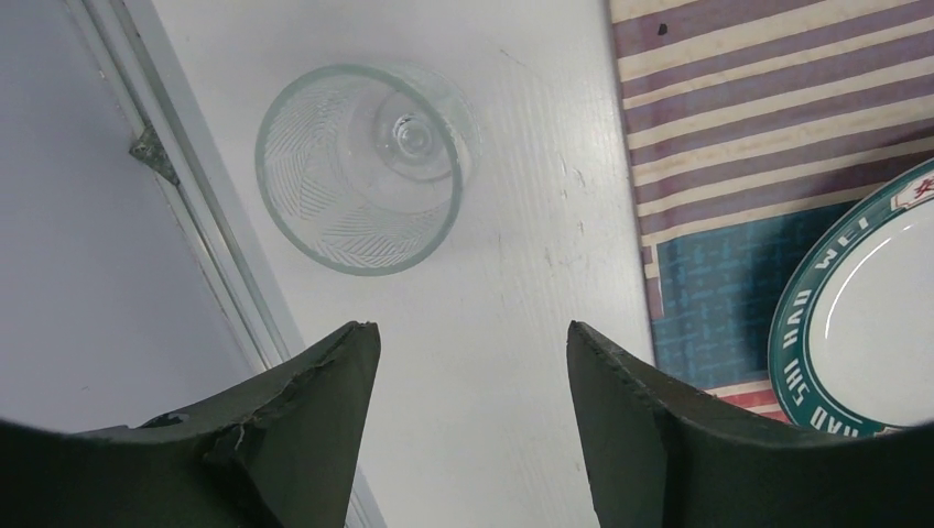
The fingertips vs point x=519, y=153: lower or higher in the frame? Lower
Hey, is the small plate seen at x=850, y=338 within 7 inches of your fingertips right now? No
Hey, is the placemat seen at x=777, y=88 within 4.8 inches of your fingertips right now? No
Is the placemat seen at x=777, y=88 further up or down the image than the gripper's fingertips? Up
